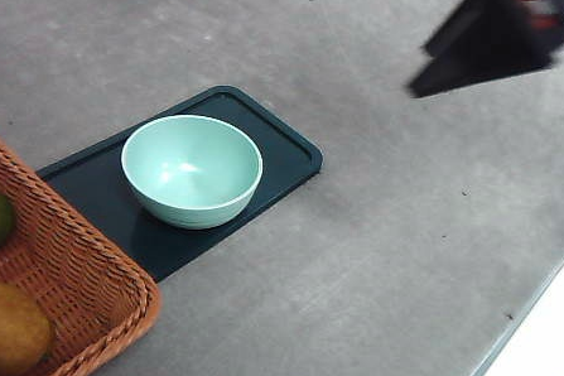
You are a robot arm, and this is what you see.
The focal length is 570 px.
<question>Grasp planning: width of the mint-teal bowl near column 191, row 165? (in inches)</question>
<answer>Around 4.7 inches, I'd say.</answer>
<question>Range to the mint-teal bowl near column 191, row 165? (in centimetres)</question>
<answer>56.8 centimetres from the camera.</answer>
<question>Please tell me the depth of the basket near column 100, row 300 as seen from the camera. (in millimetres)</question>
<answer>Close to 445 millimetres.</answer>
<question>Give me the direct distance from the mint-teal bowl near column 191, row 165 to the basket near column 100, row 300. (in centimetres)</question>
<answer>I get 18.1 centimetres.</answer>
